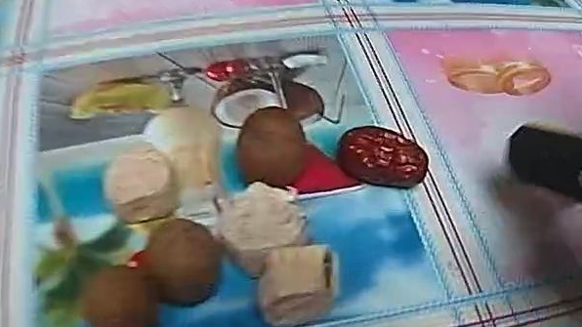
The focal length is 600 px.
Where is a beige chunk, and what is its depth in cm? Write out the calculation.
Position in the image: (296, 291)
Edge pixels: (259, 286), (336, 286)
Apparent size = 336 - 259 = 77 px
Actual size: about 2.0 cm
Depth = focal length * actual size / apparent size = 600 * 2.0 / 77 = 15.6 cm
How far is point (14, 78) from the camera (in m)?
0.22
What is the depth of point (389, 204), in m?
0.20
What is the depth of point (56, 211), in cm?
18.8
